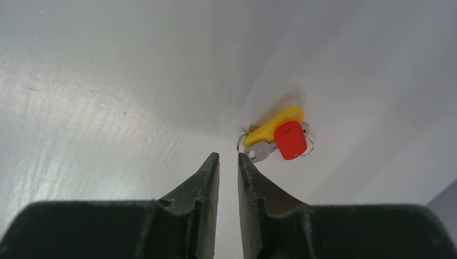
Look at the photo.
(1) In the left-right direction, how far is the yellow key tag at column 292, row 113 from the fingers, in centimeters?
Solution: 4.8 cm to the right
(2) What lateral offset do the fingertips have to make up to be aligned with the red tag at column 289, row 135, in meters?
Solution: 0.046 m to the right
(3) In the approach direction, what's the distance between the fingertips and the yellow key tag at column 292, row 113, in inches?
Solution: about 1.4 in
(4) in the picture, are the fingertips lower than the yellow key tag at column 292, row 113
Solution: yes
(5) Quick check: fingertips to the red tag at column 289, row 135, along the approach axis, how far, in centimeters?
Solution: about 2.4 cm
